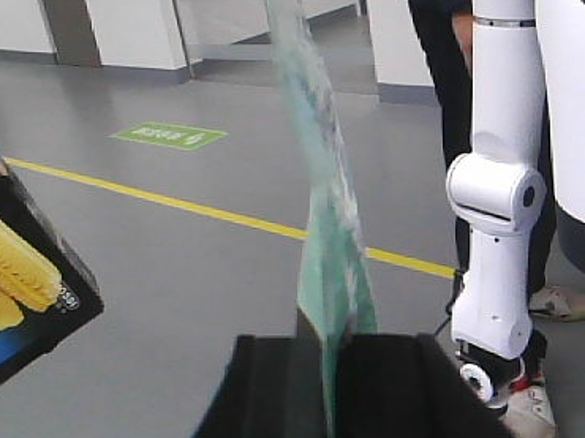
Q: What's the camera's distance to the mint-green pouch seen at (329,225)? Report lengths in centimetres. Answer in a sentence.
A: The distance from the camera to the mint-green pouch seen at (329,225) is 11.2 cm.
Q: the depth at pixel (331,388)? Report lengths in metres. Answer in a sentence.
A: The camera is separated from pixel (331,388) by 0.097 m.
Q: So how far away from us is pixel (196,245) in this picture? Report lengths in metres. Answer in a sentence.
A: Relative to the camera, pixel (196,245) sits at a depth of 2.981 m.
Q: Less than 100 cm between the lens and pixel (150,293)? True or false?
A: false
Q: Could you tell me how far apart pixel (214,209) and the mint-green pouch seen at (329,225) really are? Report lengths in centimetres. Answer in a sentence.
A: From pixel (214,209) to the mint-green pouch seen at (329,225) it is 321.4 cm.
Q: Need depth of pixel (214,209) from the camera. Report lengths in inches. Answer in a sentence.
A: The distance from the camera to pixel (214,209) is 130.2 in.
